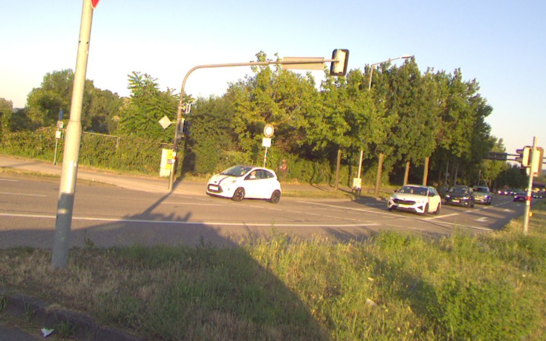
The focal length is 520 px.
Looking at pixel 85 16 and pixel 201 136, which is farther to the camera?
pixel 201 136

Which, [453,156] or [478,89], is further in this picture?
[453,156]

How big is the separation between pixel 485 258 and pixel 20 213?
9.19 m

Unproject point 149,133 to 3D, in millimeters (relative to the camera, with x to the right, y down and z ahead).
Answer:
(-7461, -2117, 31029)

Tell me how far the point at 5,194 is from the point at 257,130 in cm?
2292

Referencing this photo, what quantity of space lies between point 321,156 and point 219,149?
41.8 feet

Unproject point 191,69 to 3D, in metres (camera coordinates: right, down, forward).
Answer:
(-3.57, -4.25, 22.57)

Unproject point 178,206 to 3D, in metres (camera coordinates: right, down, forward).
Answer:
(-2.96, 1.07, 16.11)

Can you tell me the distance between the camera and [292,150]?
142 ft

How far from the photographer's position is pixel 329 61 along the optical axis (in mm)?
19901

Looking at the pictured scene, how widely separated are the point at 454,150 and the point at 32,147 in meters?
48.8

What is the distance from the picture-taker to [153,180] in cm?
2578

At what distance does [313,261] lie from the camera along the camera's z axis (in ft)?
23.6

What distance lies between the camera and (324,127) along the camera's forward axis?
34.8m

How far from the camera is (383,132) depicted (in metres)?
38.1

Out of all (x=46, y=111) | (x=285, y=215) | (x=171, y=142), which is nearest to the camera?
(x=285, y=215)

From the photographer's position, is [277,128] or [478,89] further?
[478,89]

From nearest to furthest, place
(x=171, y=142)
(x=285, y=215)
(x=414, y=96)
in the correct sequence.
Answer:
(x=285, y=215), (x=171, y=142), (x=414, y=96)

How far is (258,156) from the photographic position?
3573cm

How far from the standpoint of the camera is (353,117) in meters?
34.6

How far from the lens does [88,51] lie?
17.3 feet

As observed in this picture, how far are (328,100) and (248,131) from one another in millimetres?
5926

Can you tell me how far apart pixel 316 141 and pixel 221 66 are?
15.8m
